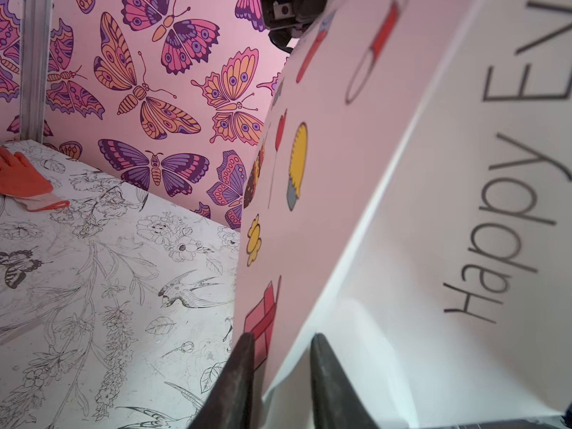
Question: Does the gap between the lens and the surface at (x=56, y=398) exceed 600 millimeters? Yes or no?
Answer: no

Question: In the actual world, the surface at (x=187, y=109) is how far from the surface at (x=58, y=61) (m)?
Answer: 0.334 meters

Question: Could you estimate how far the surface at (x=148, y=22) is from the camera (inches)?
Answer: 22.4 inches

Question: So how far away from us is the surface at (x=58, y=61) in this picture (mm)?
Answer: 604 millimeters

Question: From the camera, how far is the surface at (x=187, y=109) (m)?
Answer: 0.647 meters

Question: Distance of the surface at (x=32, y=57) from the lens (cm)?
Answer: 58.1 centimeters

